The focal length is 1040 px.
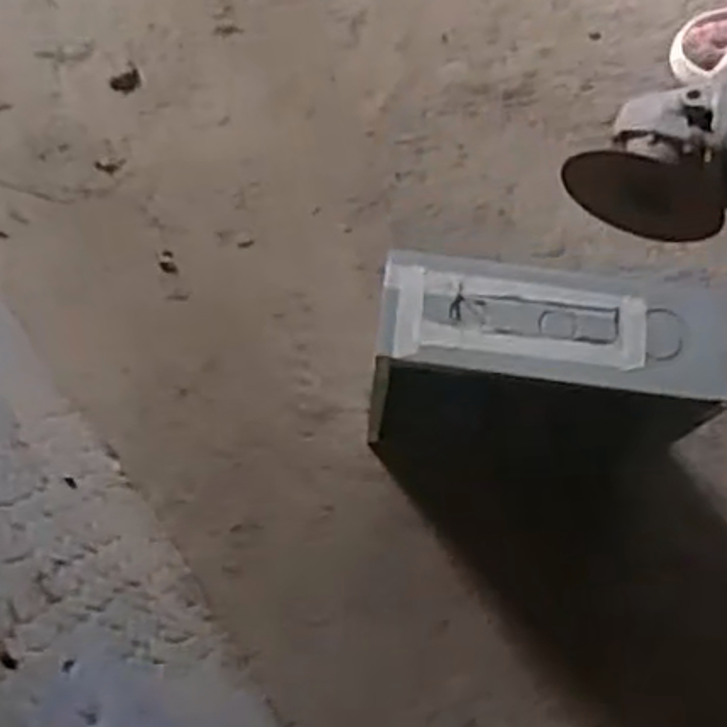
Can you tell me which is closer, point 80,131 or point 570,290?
point 570,290

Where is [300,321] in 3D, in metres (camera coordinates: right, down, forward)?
(-0.062, -0.042, 1.026)

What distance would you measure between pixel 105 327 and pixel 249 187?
0.205 metres

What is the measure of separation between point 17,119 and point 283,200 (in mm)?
288

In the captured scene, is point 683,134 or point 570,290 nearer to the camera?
point 683,134

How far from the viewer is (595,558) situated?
93.5cm

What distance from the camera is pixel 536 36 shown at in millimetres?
1110

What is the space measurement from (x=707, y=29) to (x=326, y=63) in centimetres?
39.5

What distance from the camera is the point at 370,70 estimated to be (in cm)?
109.6

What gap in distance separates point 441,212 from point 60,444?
1.445 ft

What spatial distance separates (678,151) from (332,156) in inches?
22.35

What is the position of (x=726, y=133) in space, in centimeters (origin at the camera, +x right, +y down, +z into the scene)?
(18.2, -11.6, 52.9)

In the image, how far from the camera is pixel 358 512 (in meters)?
0.964

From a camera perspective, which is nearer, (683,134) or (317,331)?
(683,134)

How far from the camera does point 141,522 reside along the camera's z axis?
3.046 feet

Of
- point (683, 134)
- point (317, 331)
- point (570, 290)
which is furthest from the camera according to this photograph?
point (317, 331)

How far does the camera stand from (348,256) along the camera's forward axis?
3.439ft

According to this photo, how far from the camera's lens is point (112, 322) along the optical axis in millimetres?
1003

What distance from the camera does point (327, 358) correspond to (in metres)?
1.017

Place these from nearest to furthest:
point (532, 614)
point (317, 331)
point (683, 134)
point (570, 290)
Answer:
1. point (683, 134)
2. point (570, 290)
3. point (532, 614)
4. point (317, 331)

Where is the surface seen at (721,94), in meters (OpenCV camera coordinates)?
(0.182, -0.137, 0.538)

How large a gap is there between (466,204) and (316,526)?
14.22 inches

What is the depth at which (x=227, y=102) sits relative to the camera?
108.3 cm
